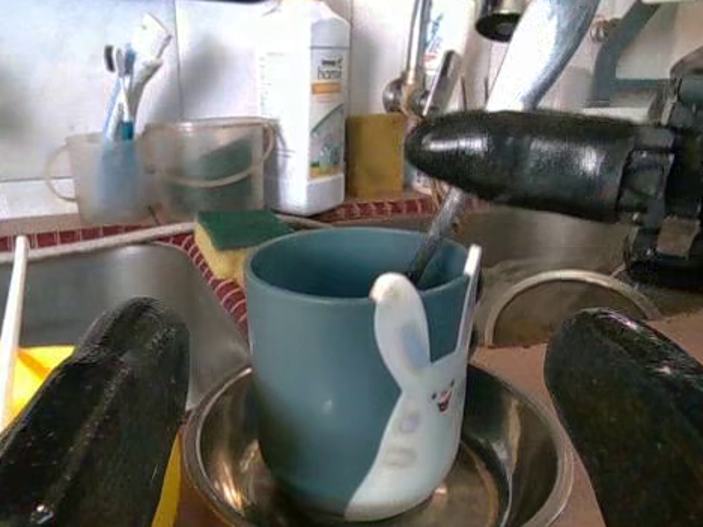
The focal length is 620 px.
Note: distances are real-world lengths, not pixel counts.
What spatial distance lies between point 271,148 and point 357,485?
1.383 ft

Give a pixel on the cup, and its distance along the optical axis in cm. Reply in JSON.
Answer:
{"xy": [353, 371], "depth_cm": 19.2}

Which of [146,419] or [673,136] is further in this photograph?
[673,136]

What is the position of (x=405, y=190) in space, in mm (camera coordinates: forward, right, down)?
(733, 63, -87)

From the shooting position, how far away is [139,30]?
52.5cm

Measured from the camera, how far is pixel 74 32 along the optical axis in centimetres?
56.8

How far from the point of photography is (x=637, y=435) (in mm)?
77

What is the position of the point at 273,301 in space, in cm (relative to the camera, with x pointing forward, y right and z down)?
(19.1, -2.5, 1.2)

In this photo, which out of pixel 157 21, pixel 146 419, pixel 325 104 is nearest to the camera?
pixel 146 419

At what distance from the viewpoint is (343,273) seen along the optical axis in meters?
0.26

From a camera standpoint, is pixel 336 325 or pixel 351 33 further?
pixel 351 33

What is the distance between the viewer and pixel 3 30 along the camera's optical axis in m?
0.54

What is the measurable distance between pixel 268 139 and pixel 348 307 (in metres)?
0.42

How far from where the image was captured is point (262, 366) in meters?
0.20

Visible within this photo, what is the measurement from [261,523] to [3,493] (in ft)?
0.57

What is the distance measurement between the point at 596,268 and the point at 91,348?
72.8cm

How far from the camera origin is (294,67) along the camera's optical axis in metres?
0.58

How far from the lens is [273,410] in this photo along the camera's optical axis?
0.21 metres
